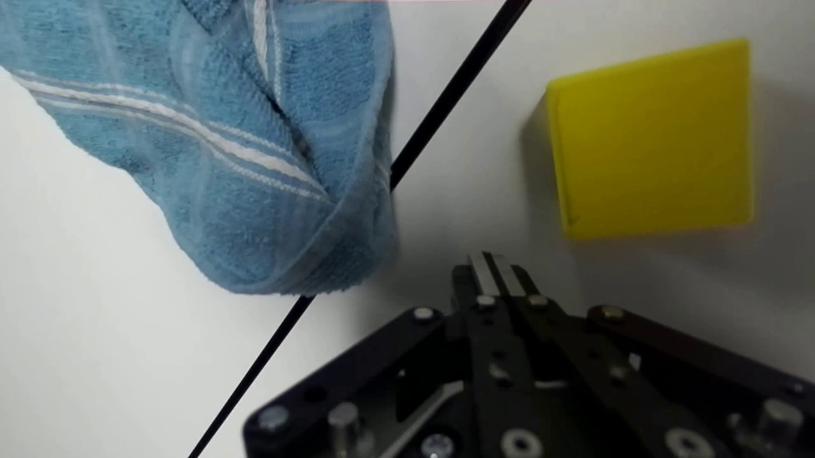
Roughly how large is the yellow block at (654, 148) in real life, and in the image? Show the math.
True size ≈ 5.3 cm
Edges: (646, 59), (663, 231)
Apparent size = √((663 - 646)² + (231 - 59)²) = 173 px
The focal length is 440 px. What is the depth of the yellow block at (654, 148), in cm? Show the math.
Depth = focal length × true size / apparent size = 440 × 5.3 / 173 = 13.5 cm
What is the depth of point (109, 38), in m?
0.176
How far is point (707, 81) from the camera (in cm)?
12.2
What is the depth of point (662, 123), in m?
0.128
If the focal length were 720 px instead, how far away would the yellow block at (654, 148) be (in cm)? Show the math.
Depth = focal length × true size / apparent size = 720 × 5.3 / 173 = 22.1 cm
